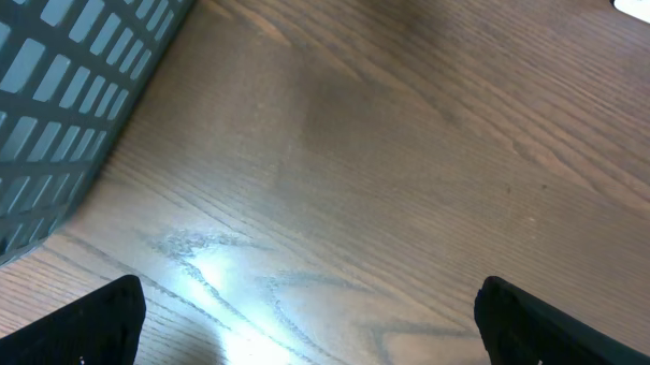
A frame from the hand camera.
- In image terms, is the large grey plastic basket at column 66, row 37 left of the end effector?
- Yes.
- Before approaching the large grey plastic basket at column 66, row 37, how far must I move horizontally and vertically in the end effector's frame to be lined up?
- Left: 4.9 in / up: 2.2 in.
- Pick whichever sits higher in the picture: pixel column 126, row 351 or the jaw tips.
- The jaw tips.
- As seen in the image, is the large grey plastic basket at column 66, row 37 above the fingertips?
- Yes.
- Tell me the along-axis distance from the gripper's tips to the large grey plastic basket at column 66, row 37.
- 4.6 in.
